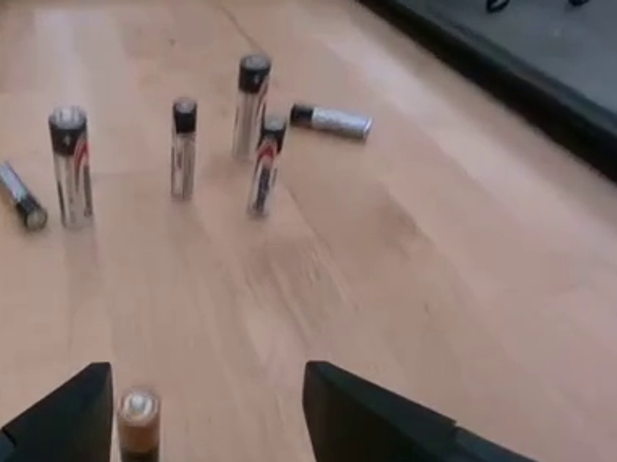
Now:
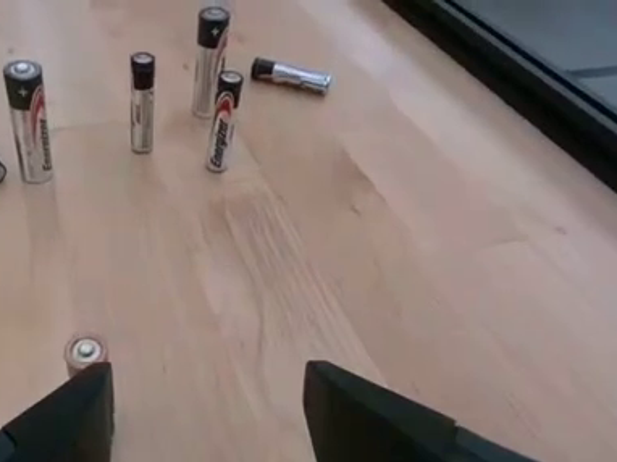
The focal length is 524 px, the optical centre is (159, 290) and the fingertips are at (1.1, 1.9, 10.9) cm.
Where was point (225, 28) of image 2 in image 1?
[266, 76]
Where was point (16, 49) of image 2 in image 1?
[58, 98]
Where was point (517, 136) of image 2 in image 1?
[567, 175]
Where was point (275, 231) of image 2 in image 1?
[321, 276]
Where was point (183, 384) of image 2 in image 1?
[229, 436]
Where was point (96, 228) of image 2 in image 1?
[137, 274]
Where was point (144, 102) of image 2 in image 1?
[186, 148]
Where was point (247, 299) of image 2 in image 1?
[294, 346]
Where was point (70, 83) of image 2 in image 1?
[109, 130]
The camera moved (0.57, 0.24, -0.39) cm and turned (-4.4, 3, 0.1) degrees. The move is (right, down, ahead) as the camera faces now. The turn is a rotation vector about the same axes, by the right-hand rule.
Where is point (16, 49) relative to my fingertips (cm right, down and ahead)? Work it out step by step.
Match in image 1: (58, 98)
Lens distortion: small
With the camera's turn undone = (58, 98) rotated by (4.4, -3, -0.1) degrees = (25, 49)
Parallax in x = 25 − 16 = 9 px, too small to triangulate
Depth ≈ 30.1 cm
Right of the camera ≈ -8.3 cm
Down from the camera ≈ -14.0 cm
From the fingertips = (right, down, depth) − fingertips = (-8.3, -14.0, 30.1) − (1.1, 1.9, 10.9) = (-9.4, -15.9, 19.2) cm
If I closed now, would that point be between the fingertips? no
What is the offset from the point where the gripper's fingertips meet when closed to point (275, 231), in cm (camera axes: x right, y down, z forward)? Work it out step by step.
Match in image 1: (321, 276)
Lens distortion: small
With the camera's turn undone = (321, 276) rotated by (4.4, -3, -0.1) degrees = (292, 236)
Parallax in x = 292 − 275 = 17 px
Pixels from centre = 292 − 159 = 133 px
Depth = (focal length × move right − pixels from centre × move ahead) ÷ parallax = (524 × 0.57 − 133 × (-0.39)) ÷ 17 = (298.68 − (-51.87)) ÷ 17 = 350.55 ÷ 17 = 20.6 cm
Right of the camera = (x − centre x) × depth ÷ focal length = (275 − 159) × 20.6 ÷ 524 = 4.6 cm
Down from the camera = (y − centre y) × depth ÷ focal length = (231 − 290) × 20.6 ÷ 524 = -2.3 cm
From the fingertips = (right, down, depth) − fingertips = (4.6, -2.3, 20.6) − (1.1, 1.9, 10.9) = (3.5, -4.2, 9.7) cm
If I closed now, would that point be between the fingertips? no
